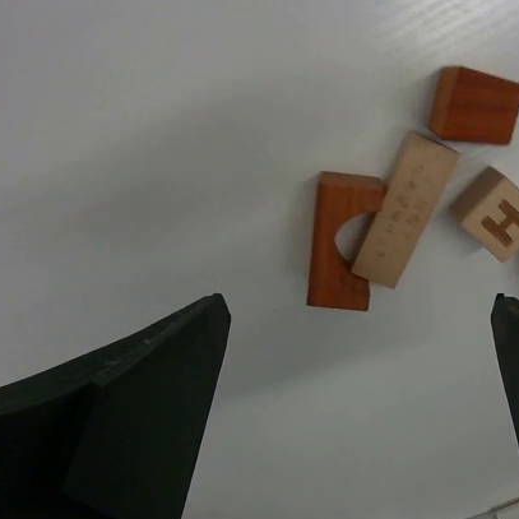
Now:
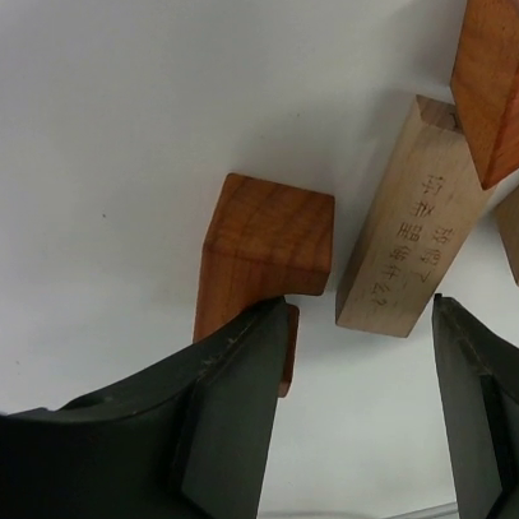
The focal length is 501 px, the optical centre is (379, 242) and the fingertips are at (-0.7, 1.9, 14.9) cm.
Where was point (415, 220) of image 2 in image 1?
[406, 193]
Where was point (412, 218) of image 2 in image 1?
[404, 191]
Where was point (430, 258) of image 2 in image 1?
[412, 221]
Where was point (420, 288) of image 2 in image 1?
[405, 244]
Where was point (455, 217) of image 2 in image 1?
[428, 193]
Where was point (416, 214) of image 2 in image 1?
[407, 189]
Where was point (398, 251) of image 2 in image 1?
[395, 214]
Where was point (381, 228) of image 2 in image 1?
[387, 197]
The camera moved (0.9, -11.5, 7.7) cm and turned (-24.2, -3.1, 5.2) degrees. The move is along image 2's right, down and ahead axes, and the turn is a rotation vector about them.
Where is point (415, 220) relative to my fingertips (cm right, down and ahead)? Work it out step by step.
In image 1: (406, 193)
Lens distortion: small
Without the rotation = (406, 193) rotated by (24.2, 3.1, -5.2) degrees = (424, -49)
Parallax in y = -49 - 220 = -269 px
Pixels from centre = -49 - 242 = -291 px
Depth = (focal length * move down - pixels from centre * move ahead) / parallax = (501 * (-11.5) - (-291) * 7.7) / (-269) = (-5761.5 - (-2240.7)) / (-269) = -3520.8 / (-269) = 13.1 cm
Right of the camera = (x - centre x) * depth / focal length = (415 - 379) * 13.1 / 501 = 0.9 cm
Down from the camera = (y - centre y) * depth / focal length = (220 - 242) * 13.1 / 501 = -0.6 cm
From the fingertips = (right, down, depth) - fingertips = (0.9, -0.6, 13.1) - (-0.7, 1.9, 14.9) = (1.6, -2.5, -1.8) cm
Between the fingers? no
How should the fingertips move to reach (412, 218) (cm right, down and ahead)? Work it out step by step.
In image 1: (404, 191)
Lens distortion: small
Without the rotation = (404, 191) rotated by (24.2, 3.1, -5.2) degrees = (421, -52)
Parallax in y = -52 - 218 = -270 px
Pixels from centre = -52 - 242 = -294 px
Depth = (focal length * move down - pixels from centre * move ahead) / parallax = (501 * (-11.5) - (-294) * 7.7) / (-270) = (-5761.5 - (-2263.8)) / (-270) = -3497.7 / (-270) = 13.0 cm
Right of the camera = (x - centre x) * depth / focal length = (412 - 379) * 13.0 / 501 = 0.9 cm
Down from the camera = (y - centre y) * depth / focal length = (218 - 242) * 13.0 / 501 = -0.6 cm
From the fingertips = (right, down, depth) - fingertips = (0.9, -0.6, 13.0) - (-0.7, 1.9, 14.9) = (1.6, -2.5, -1.9) cm
Between the fingers? no
